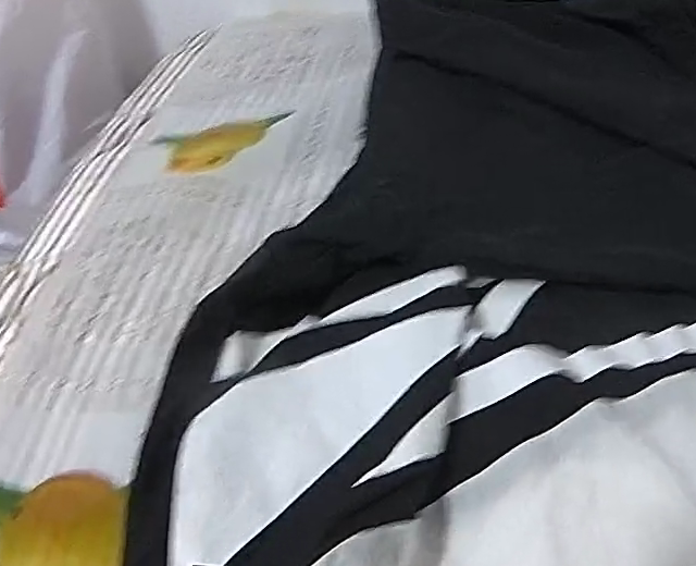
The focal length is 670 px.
### How far does the large jacket @ [625, 514] lie from the point of view of this shot?
1: 0.179 metres 2: 0.299 metres 3: 0.107 metres
1

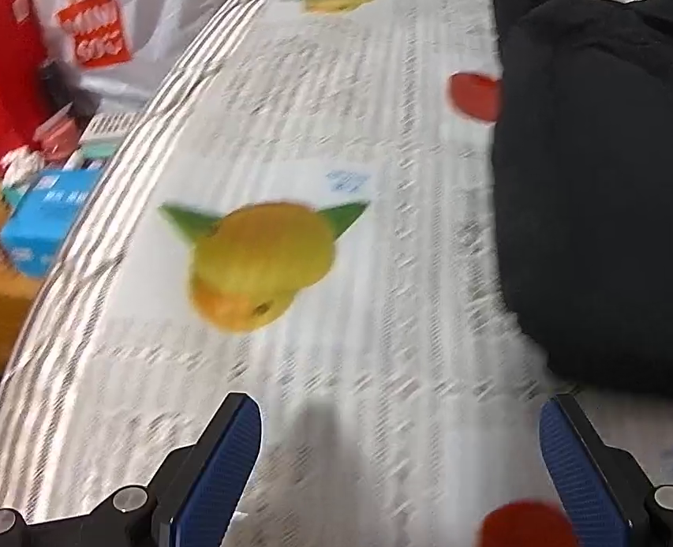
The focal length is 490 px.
### How far does point [185, 256] lie from the point of view of this shot?
1: 0.180 metres 2: 0.107 metres
1

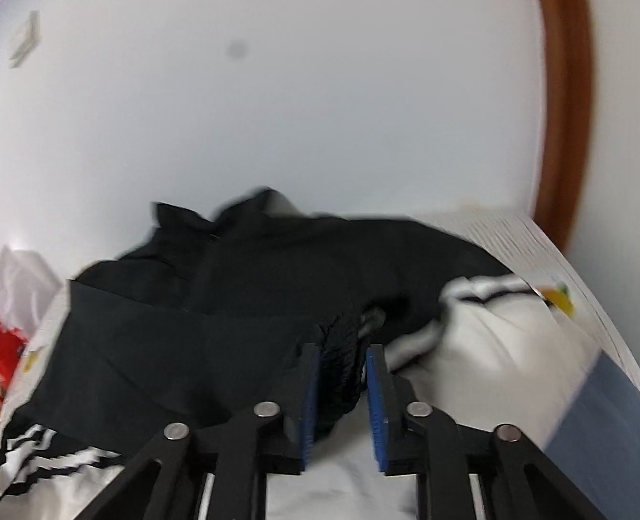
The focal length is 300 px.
### How far does the white wall @ [288, 95] lie from the point of view of this shot?
1: 0.164 metres 2: 0.317 metres
2

